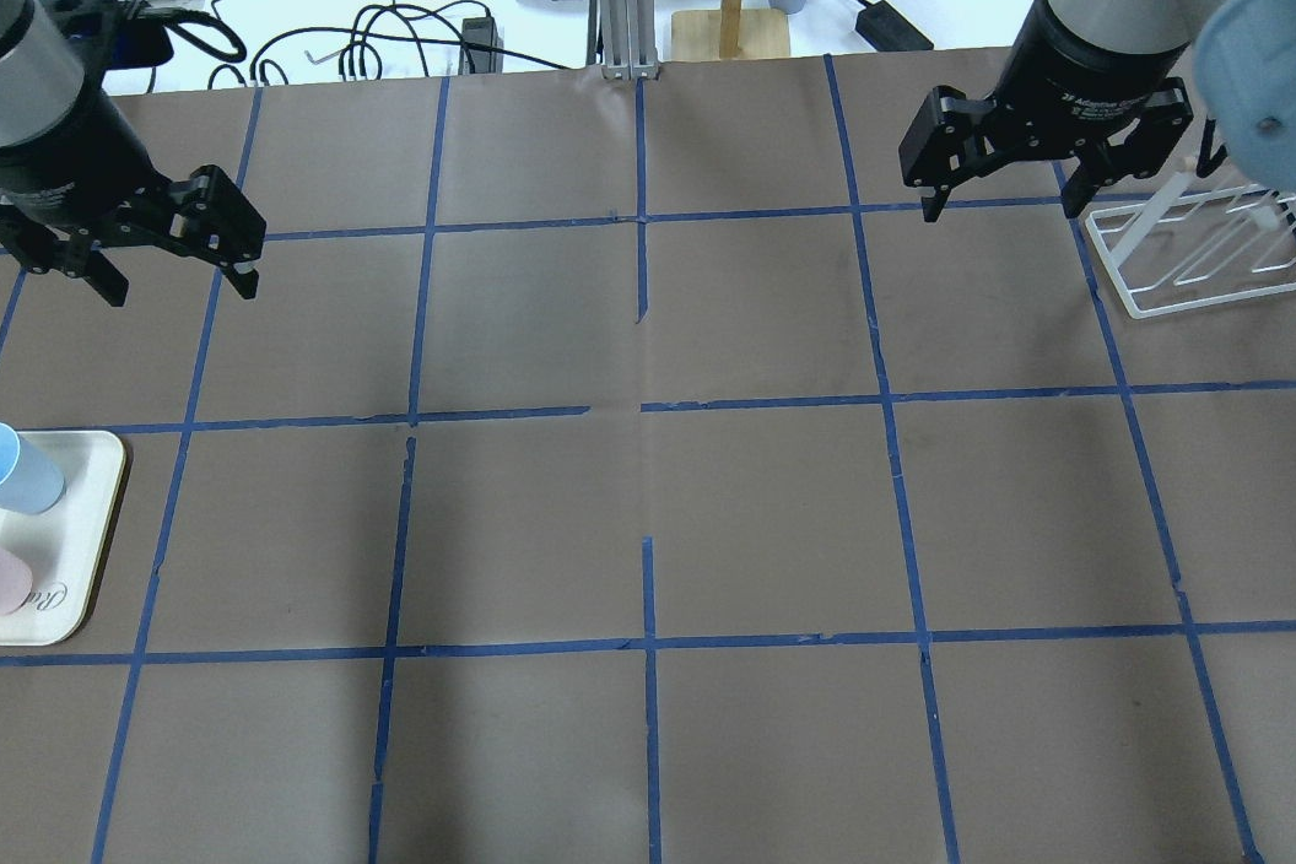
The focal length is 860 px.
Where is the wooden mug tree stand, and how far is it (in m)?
(730, 32), 1.149 m
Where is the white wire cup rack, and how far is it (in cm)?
(1167, 254), 91.5 cm
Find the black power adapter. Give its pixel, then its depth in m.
(879, 23), 1.160 m
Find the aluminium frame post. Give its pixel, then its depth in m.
(628, 44), 1.018 m
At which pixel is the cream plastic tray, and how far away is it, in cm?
(61, 545), 85.7 cm
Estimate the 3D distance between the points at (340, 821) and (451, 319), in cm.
50.4
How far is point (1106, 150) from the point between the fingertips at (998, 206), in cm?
7.6
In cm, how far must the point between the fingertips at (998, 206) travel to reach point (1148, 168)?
8.7
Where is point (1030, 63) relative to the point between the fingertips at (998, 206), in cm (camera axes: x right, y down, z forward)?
-4.6, -3.6, -14.2
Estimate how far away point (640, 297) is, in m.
0.942
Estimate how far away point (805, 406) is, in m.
0.873
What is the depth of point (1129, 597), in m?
0.779
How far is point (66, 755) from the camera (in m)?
0.772
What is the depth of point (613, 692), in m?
0.768
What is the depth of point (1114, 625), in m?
0.771
